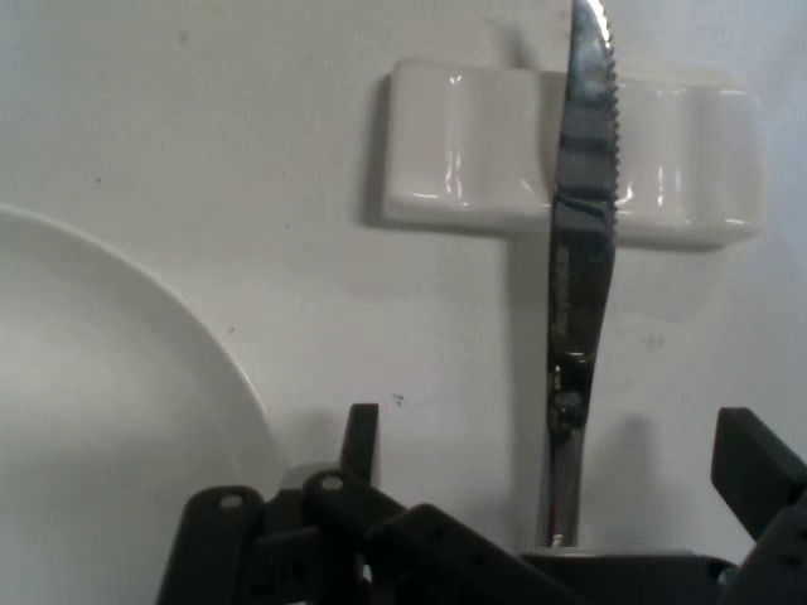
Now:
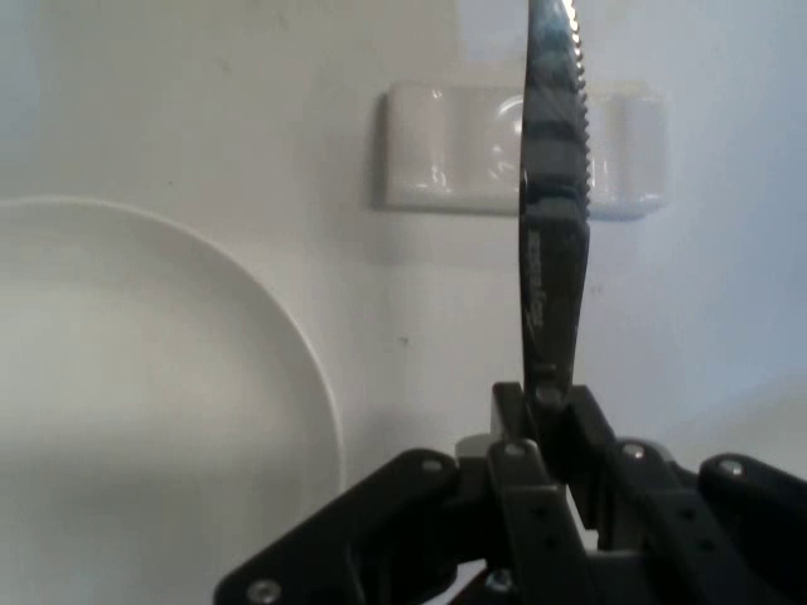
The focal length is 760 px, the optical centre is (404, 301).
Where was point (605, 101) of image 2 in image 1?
[679, 94]
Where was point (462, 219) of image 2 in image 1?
[482, 243]
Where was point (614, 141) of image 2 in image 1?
[689, 147]
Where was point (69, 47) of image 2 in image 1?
out of view
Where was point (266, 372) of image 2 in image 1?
[214, 437]
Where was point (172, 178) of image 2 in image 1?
[105, 176]
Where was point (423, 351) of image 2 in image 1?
[424, 413]
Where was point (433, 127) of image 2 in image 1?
[448, 121]
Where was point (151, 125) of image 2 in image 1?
[82, 107]
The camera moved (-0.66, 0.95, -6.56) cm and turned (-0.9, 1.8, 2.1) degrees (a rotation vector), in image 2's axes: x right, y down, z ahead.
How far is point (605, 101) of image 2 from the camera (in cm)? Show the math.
Same point in image 1: (679, 94)
Lens distortion: small
With the camera's turn undone = (679, 94) rotated by (0.9, -1.8, -2.1) degrees = (646, 74)
Shift in x = 646 - 605 = 41 px
Pixels from centre = 646 - 404 = 242 px
Depth = (focal length * move right - pixels from centre * move ahead) / shift = (760 * (-0.66) - 242 * (-6.56)) / 41 = (-501.6 - (-1587.52)) / 41 = 1085.92 / 41 = 26.5 cm
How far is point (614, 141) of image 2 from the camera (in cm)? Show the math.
Same point in image 1: (689, 147)
Lens distortion: small
With the camera's turn undone = (689, 147) rotated by (0.9, -1.8, -2.1) degrees = (657, 126)
Shift in x = 657 - 614 = 43 px
Pixels from centre = 657 - 404 = 253 px
Depth = (focal length * move right - pixels from centre * move ahead) / shift = (760 * (-0.66) - 253 * (-6.56)) / 43 = (-501.6 - (-1659.68)) / 43 = 1158.08 / 43 = 26.9 cm
